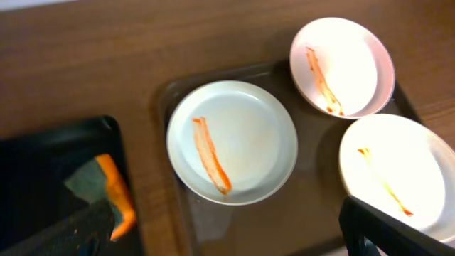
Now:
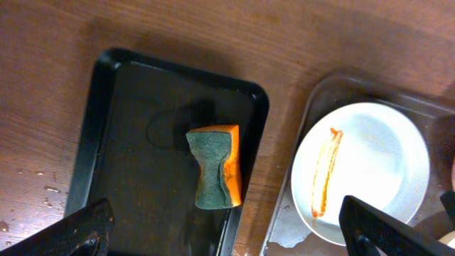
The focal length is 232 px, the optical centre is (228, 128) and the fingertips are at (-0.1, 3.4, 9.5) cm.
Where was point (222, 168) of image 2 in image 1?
[105, 191]
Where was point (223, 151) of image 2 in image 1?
[99, 178]
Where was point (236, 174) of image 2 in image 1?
[123, 192]
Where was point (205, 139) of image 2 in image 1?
[79, 176]
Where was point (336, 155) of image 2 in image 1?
[210, 136]
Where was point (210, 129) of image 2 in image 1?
[80, 167]
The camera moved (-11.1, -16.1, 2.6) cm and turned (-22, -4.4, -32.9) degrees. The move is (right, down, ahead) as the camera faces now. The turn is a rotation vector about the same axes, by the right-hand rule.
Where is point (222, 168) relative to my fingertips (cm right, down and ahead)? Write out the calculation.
In image 1: (105, 191)
Lens distortion: small
Without the rotation = (105, 191) rotated by (22, 4.4, 32.9) degrees = (134, 33)
Shift in y = 33 - 168 = -135 px
Pixels from centre = 33 - 128 = -95 px
Depth = (focal length * move down - pixels from centre * move ahead) / shift = (232 * (-16.1) - (-95) * 2.6) / (-135) = (-3735.2 - (-247)) / (-135) = -3488.2 / (-135) = 25.8 cm
Right of the camera = (x - centre x) * depth / focal length = (222 - 228) * 25.8 / 232 = -0.7 cm
Down from the camera = (y - centre y) * depth / focal length = (168 - 128) * 25.8 / 232 = 4.4 cm
Offset = (right, down, depth) - fingertips = (-0.7, 4.4, 25.8) - (-0.1, 3.4, 9.5) = (-0.6, 1.0, 16.3) cm
Would the fingertips close on that exact spot? no
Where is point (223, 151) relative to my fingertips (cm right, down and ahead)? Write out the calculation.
In image 1: (99, 178)
Lens distortion: small
Without the rotation = (99, 178) rotated by (22, 4.4, 32.9) degrees = (134, 18)
Shift in y = 18 - 151 = -133 px
Pixels from centre = 18 - 128 = -110 px
Depth = (focal length * move down - pixels from centre * move ahead) / shift = (232 * (-16.1) - (-110) * 2.6) / (-133) = (-3735.2 - (-286)) / (-133) = -3449.2 / (-133) = 25.9 cm
Right of the camera = (x - centre x) * depth / focal length = (223 - 228) * 25.9 / 232 = -0.6 cm
Down from the camera = (y - centre y) * depth / focal length = (151 - 128) * 25.9 / 232 = 2.6 cm
Offset = (right, down, depth) - fingertips = (-0.6, 2.6, 25.9) - (-0.1, 3.4, 9.5) = (-0.5, -0.8, 16.4) cm
Would the fingertips close on that exact spot? no
